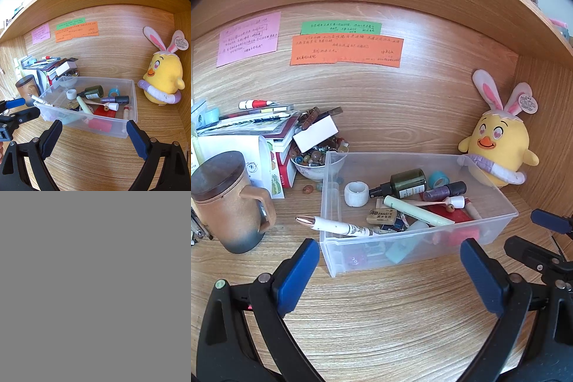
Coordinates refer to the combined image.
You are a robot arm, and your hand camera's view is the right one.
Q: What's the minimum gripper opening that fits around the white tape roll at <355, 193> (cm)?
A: 3.8 centimeters.
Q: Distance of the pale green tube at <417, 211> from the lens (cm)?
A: 24.8 centimeters.
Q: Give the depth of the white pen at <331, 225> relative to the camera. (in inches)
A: 6.0 inches.
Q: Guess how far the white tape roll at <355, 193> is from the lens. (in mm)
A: 270 millimeters.
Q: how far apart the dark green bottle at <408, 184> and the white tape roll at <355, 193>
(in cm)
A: 8.5 centimeters.
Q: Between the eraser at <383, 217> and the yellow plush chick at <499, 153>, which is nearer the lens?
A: The eraser.
